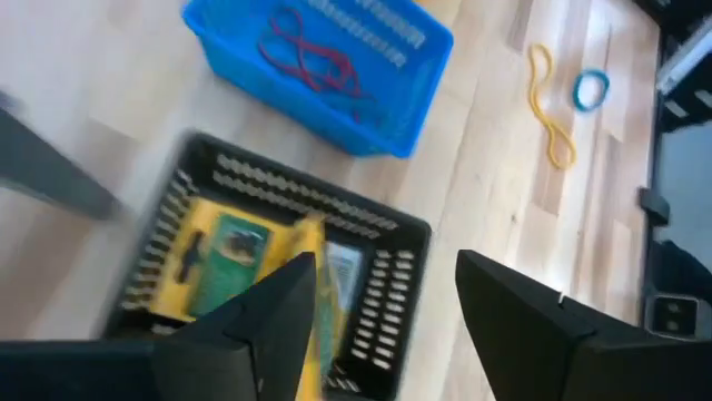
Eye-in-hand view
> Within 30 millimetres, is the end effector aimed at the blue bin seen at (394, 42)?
No.
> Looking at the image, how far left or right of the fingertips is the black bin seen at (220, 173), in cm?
9 centimetres to the left.
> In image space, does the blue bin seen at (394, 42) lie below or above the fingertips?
Above.
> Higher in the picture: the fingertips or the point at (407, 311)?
The fingertips.
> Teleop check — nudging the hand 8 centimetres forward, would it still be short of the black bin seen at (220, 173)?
Yes.
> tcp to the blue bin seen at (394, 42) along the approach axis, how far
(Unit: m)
0.21 metres.
